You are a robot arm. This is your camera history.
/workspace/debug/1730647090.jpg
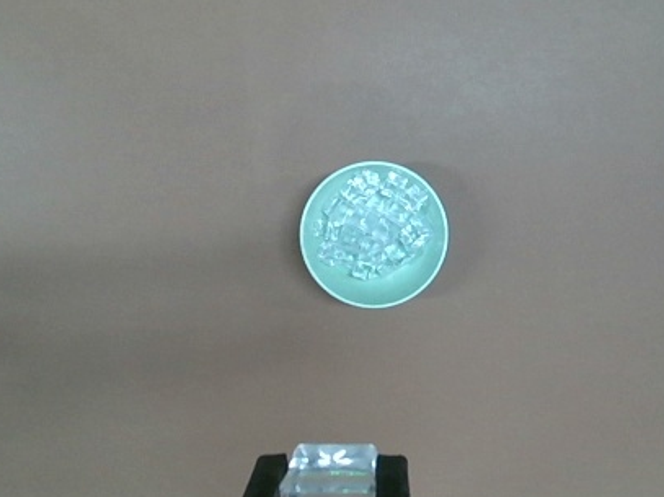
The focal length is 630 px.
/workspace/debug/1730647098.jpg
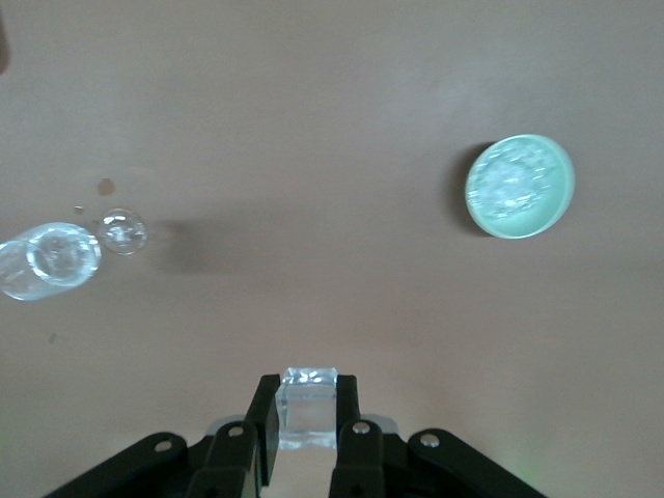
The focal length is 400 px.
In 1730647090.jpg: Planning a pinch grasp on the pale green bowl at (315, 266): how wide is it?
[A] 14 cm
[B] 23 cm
[A] 14 cm
